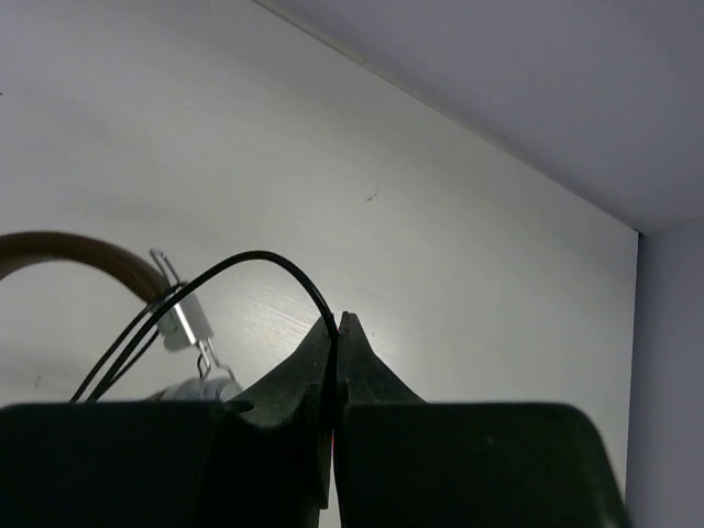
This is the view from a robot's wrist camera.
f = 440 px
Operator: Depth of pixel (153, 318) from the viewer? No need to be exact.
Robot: 20 centimetres
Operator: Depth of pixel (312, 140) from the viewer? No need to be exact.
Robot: 54 centimetres
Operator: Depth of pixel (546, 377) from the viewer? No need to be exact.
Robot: 56 centimetres
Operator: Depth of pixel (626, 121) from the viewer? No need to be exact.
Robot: 57 centimetres
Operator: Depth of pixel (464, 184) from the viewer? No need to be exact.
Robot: 61 centimetres
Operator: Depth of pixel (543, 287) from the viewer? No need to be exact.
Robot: 60 centimetres
